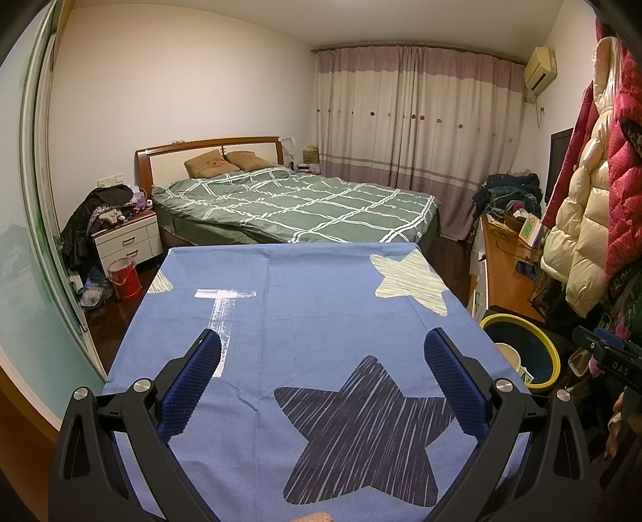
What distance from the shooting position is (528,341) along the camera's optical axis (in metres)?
0.439

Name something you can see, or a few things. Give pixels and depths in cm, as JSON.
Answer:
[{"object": "green checked bed", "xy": [297, 207], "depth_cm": 159.2}, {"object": "red bucket", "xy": [125, 278], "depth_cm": 140.9}, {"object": "blue star-print cloth", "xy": [305, 321], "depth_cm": 39.1}]

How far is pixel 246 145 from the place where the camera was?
8.702 feet

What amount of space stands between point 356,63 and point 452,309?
3651 millimetres

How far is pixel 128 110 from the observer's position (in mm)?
1427

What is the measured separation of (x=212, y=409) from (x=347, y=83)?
12.450 ft

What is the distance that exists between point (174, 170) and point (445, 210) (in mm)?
3074

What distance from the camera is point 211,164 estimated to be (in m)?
2.184

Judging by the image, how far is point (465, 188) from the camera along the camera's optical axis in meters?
2.602

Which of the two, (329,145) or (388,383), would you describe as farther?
(329,145)

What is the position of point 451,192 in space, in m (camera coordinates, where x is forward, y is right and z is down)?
(2.720, 1.598, -0.846)

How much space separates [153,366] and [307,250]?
407 millimetres

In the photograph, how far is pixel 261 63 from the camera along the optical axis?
2379 mm

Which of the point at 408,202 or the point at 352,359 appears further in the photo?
the point at 408,202

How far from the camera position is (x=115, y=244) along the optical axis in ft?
4.698

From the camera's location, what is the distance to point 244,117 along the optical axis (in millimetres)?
2533

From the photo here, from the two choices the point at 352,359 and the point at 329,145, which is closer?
the point at 352,359

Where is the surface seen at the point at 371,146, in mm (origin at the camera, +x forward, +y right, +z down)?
(3090, 683, -1530)
